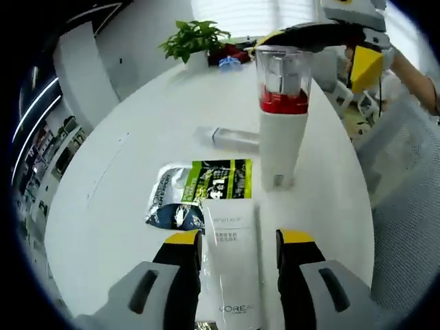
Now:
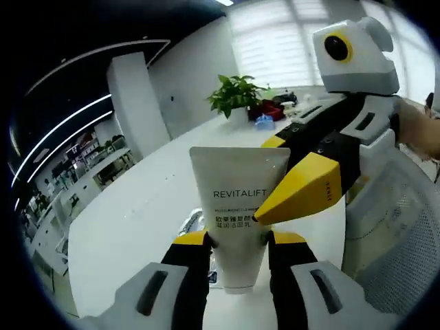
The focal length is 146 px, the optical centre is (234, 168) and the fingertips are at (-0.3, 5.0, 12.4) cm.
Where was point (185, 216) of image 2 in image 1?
[153, 182]
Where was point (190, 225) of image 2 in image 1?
[162, 191]
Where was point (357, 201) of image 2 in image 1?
[370, 137]
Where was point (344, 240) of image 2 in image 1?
[364, 181]
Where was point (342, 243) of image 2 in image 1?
[363, 186]
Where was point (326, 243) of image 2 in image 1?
[349, 187]
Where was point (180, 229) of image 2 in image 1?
[150, 201]
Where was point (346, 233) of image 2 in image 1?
[363, 171]
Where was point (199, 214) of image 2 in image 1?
[171, 174]
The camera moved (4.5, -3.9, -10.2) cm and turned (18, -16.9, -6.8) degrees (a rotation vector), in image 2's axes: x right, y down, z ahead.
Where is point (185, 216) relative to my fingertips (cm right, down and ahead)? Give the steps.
Same point in image 1: (153, 182)
Lens distortion: too large to triangulate
Estimated depth ≈ 35.1 cm
Right of the camera ≈ -12.6 cm
Down from the camera ≈ 12.4 cm
From the fingertips = (right, down, depth) - fingertips = (-12.6, 12.4, 35.1) - (-0.3, 5.0, 12.4) = (-12.3, 7.4, 22.7) cm
Between the fingers? no
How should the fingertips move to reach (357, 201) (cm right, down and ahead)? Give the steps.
Same point in image 1: (370, 137)
Lens distortion: too large to triangulate
Estimated depth ≈ 20.9 cm
Right of the camera ≈ 24.6 cm
Down from the camera ≈ 6.6 cm
From the fingertips = (right, down, depth) - fingertips = (24.6, 6.6, 20.9) - (-0.3, 5.0, 12.4) = (24.9, 1.6, 8.5) cm
Between the fingers? no
